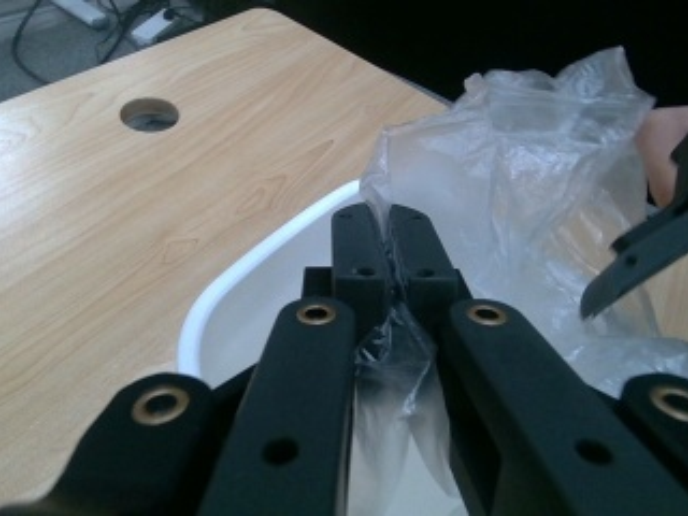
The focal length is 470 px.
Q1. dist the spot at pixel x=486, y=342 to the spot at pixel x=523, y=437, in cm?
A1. The distance is about 1.8 centimetres.

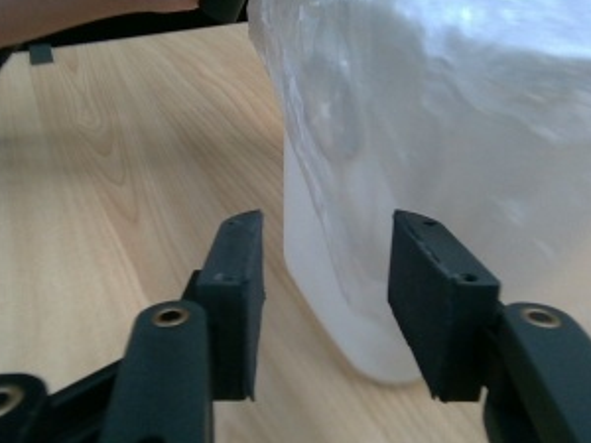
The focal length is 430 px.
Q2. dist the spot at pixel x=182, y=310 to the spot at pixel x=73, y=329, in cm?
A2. The distance is about 16.4 centimetres.

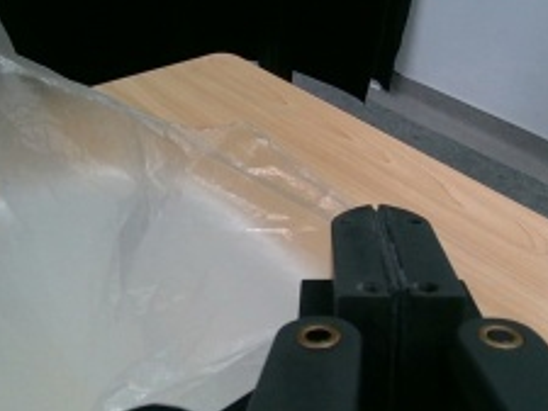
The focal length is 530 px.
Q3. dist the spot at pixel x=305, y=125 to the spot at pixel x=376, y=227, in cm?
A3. The distance is about 44.7 centimetres.

